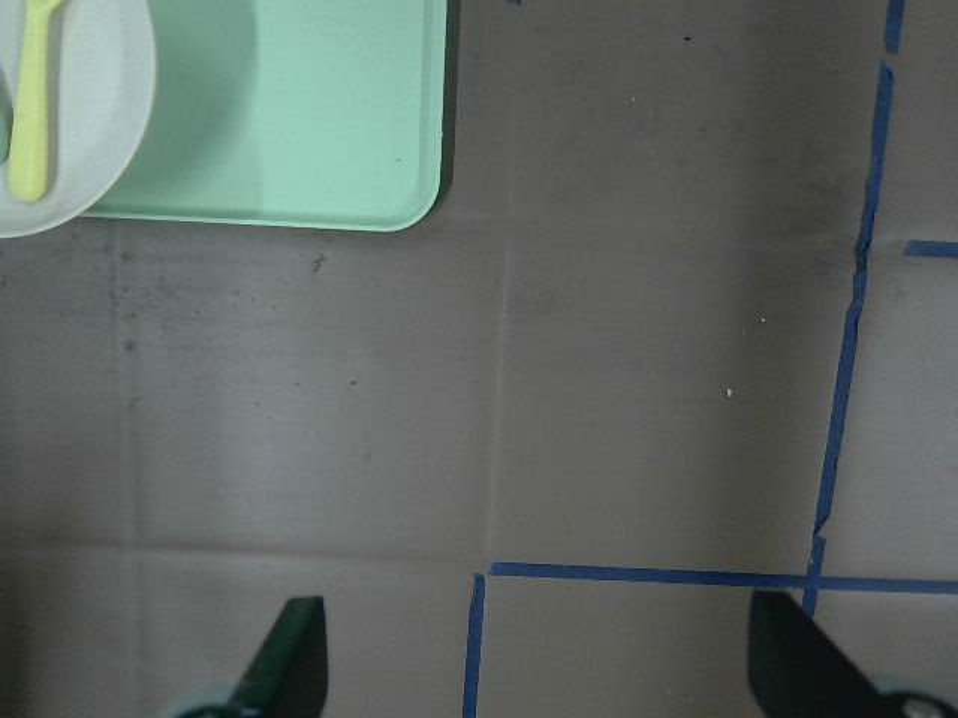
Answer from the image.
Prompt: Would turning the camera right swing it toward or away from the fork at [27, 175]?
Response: away from

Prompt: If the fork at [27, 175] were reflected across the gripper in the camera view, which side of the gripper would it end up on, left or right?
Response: right

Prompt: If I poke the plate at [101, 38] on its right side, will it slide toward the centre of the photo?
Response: no

